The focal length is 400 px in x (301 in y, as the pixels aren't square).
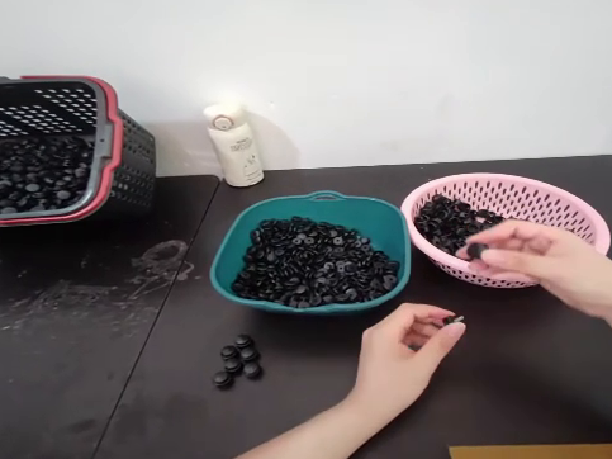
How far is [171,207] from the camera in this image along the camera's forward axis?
0.679m

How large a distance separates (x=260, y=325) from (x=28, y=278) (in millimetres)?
347

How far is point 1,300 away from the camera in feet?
1.872

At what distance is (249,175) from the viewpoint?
2.288 ft

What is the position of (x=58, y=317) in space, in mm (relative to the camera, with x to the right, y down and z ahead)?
(-296, 139, 531)

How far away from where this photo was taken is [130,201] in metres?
0.592

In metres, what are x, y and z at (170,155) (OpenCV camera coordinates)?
(-0.245, -0.182, 0.740)

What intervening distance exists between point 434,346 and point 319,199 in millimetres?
281

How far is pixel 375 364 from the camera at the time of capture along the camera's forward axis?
1.175ft

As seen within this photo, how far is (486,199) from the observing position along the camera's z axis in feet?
1.877

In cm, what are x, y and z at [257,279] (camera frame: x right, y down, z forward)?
(-5.5, 7.7, 48.9)

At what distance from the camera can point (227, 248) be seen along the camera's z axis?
0.487m

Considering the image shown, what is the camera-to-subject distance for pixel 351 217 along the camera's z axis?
0.556 metres

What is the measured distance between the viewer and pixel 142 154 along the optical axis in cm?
64.7

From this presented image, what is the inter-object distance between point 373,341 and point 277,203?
0.897 feet
